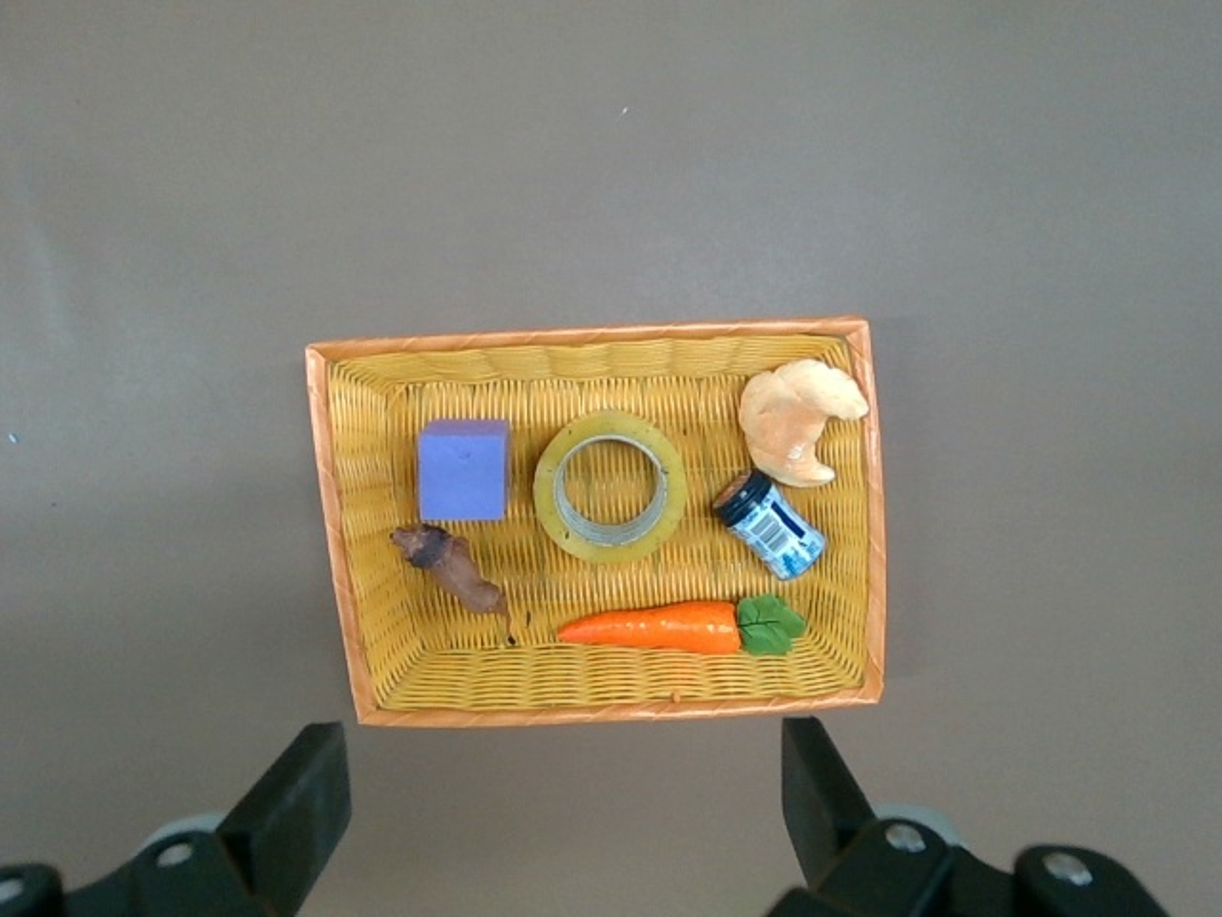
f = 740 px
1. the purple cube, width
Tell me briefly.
Best guess: 61 mm.
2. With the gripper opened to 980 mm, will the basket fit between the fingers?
yes
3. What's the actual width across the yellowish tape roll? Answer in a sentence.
That'd be about 109 mm.
